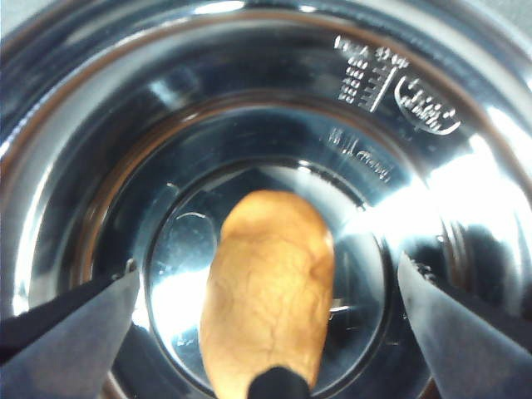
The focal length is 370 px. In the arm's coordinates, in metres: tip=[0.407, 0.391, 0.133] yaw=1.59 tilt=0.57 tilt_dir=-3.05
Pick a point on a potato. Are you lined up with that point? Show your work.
Potato: at (264, 316)
Going straight down, the gripper lands at: (272, 270)
Error right in the image ≈ 0.000 m
Error up in the image ≈ -0.012 m
Image right, in the arm's axes = (cos(yaw), sin(yaw)) = (cos(1.59), sin(1.59)) = (-0.019, 1.000)
Image up, in the arm's axes = (-sin(yaw), cos(yaw)) = (-1.000, -0.019)
Move = error right * image right + error up * image up = 0.000 * (-0.019, 1.000) + (-0.012) * (-1.000, -0.019) = (0.012, 0.000) m
New position = tip + move = (0.407, 0.391) + (0.012, 0.000) = (0.419, 0.391) m
Distance to move = sqrt(0.012^2 + 0.000^2) = 0.012 m
Lined up (within 0.02 m)? 0.012 < 0.02, so yes
